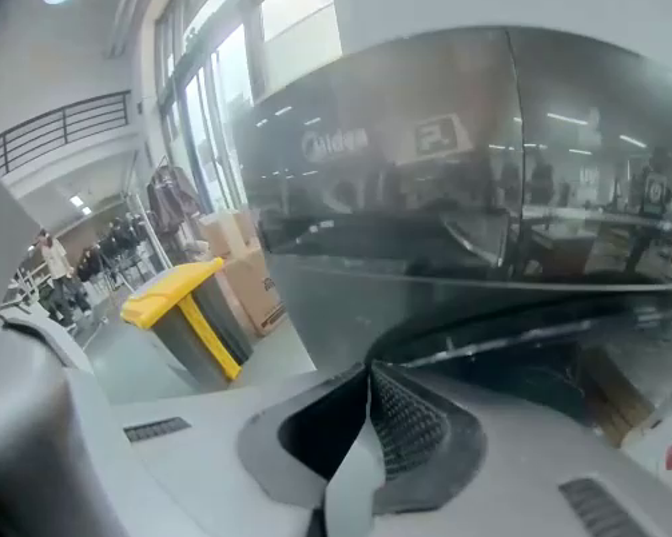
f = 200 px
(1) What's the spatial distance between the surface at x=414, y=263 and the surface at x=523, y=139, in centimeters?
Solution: Around 8.6 centimeters, point to point.
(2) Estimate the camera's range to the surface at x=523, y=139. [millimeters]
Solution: It's roughly 55 millimeters from the lens.
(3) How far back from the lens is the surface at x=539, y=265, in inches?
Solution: 2.9 inches, roughly.
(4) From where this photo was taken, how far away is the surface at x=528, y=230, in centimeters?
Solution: Depth: 7.0 centimeters.
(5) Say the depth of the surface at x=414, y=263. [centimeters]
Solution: Close to 11.5 centimeters.
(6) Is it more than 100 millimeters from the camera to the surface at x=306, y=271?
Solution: Yes
